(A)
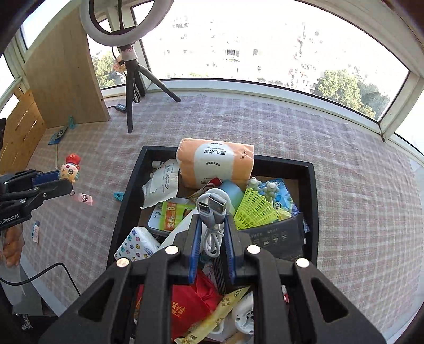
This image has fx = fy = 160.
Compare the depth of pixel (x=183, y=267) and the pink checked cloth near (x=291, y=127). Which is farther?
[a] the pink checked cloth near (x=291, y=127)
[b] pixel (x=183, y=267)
[a] the pink checked cloth near (x=291, y=127)

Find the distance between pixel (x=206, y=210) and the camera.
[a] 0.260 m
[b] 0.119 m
[b] 0.119 m

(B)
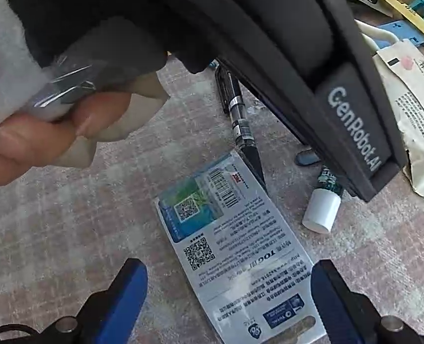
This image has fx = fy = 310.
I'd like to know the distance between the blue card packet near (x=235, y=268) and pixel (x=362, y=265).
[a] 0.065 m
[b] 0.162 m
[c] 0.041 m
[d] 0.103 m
[a] 0.065 m

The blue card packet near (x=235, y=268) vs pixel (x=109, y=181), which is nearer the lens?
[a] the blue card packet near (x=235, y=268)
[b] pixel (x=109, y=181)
[a] the blue card packet near (x=235, y=268)

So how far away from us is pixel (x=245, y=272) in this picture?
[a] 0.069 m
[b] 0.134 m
[b] 0.134 m

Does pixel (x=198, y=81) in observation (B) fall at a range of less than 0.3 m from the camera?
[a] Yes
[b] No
[a] Yes

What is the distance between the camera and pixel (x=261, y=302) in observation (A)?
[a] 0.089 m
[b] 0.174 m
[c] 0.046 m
[c] 0.046 m

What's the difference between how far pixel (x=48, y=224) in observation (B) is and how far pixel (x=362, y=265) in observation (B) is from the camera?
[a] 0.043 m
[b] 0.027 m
[a] 0.043 m

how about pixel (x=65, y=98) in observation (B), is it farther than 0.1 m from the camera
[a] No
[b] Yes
[a] No

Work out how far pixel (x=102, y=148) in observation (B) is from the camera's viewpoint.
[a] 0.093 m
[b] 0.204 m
[b] 0.204 m

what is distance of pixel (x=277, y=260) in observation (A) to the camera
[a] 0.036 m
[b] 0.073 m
[b] 0.073 m

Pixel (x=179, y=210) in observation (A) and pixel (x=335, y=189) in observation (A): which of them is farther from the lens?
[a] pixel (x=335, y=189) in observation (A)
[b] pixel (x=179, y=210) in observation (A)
[a] pixel (x=335, y=189) in observation (A)

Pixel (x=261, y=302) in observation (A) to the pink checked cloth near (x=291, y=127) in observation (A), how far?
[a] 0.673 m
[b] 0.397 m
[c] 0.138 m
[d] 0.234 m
[b] 0.397 m

